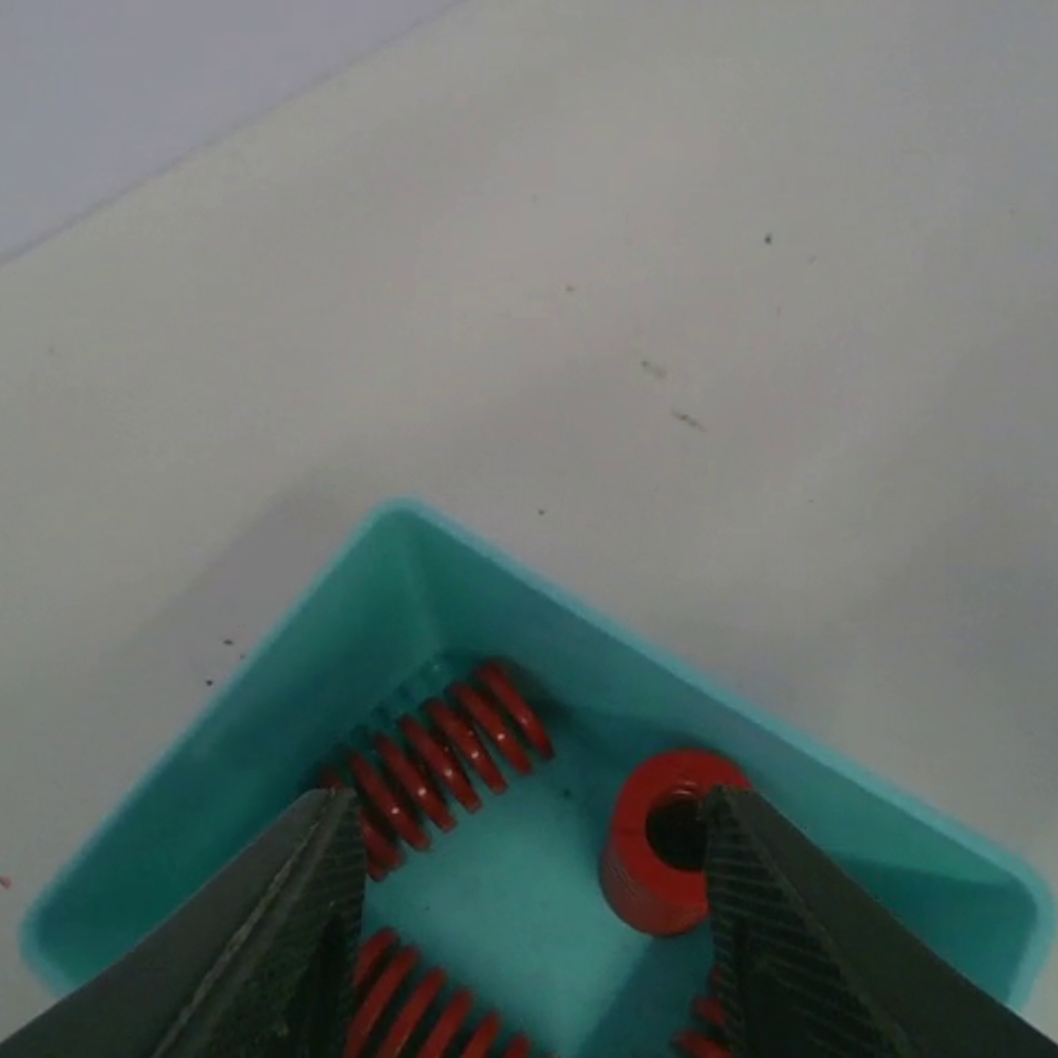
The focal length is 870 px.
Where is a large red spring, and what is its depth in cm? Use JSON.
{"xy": [422, 765], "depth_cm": 19.4}
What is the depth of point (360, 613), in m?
0.186
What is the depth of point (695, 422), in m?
0.265
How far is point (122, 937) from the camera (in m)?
0.164
